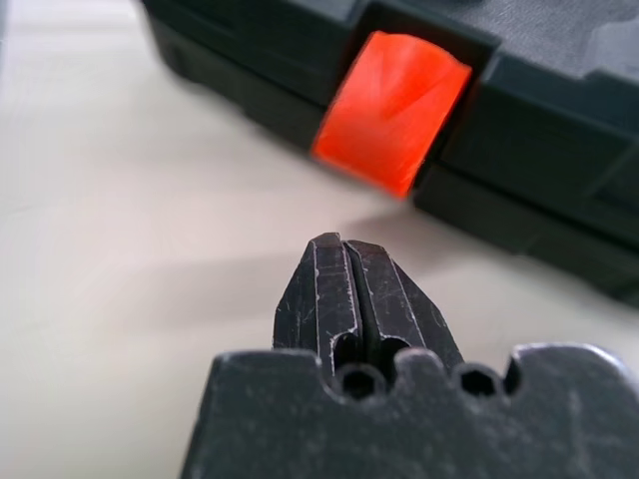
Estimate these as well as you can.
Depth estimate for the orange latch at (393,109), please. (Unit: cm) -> 9.5 centimeters.
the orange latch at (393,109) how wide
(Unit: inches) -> Approximately 1.0 inches.
